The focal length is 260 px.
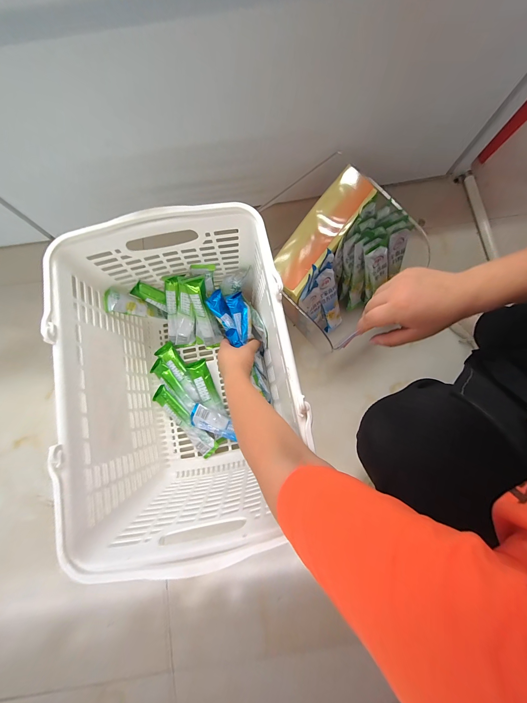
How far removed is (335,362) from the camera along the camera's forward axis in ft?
1.82

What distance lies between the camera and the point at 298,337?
0.57 m

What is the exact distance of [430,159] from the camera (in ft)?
1.95

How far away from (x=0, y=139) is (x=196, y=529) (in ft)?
2.09

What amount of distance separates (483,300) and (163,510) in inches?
19.21

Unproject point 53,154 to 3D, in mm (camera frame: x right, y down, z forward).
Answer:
(-349, -328, 430)

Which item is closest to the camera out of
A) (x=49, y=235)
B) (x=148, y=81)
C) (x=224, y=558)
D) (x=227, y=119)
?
(x=224, y=558)

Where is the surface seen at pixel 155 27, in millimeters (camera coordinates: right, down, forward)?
(-131, -393, 315)

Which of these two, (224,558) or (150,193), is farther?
(150,193)

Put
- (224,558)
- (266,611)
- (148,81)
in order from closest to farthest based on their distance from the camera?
(224,558) < (148,81) < (266,611)

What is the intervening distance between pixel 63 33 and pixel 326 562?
0.61 meters

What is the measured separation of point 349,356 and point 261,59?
49.7cm

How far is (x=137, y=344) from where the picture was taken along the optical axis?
1.683 feet

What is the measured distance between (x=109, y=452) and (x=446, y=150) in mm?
882

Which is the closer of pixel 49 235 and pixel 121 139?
pixel 121 139

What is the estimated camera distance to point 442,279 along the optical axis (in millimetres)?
277

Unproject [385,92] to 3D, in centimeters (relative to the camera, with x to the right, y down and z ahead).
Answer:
(22.5, -47.9, 48.1)

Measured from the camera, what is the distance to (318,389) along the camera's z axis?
0.55 m

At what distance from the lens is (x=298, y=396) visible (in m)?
0.32

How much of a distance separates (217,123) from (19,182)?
36.5cm

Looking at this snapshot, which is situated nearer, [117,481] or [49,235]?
[117,481]

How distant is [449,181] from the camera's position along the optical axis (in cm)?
61.5

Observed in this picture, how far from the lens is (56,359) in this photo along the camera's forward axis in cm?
33.8
